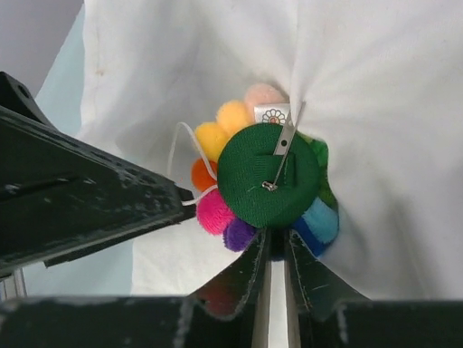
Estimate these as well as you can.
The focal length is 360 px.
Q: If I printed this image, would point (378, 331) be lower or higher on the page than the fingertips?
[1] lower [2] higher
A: 1
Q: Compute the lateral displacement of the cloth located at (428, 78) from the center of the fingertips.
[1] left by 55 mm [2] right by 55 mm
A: 2
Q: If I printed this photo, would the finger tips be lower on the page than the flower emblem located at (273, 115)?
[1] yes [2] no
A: 1
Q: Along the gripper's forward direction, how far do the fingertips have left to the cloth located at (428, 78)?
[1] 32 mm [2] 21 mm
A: 1
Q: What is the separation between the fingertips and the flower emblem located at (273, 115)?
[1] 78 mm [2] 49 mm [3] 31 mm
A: 2
